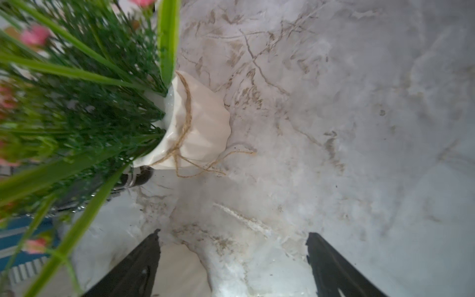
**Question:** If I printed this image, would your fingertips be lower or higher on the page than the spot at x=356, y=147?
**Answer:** lower

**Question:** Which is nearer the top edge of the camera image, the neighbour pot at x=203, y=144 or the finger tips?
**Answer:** the neighbour pot at x=203, y=144

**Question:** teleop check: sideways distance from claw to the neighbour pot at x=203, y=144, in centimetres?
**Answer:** left 2.9

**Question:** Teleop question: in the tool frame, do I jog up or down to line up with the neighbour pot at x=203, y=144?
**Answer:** up

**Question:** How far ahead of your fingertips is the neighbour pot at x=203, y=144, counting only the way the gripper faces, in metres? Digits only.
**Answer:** 0.074

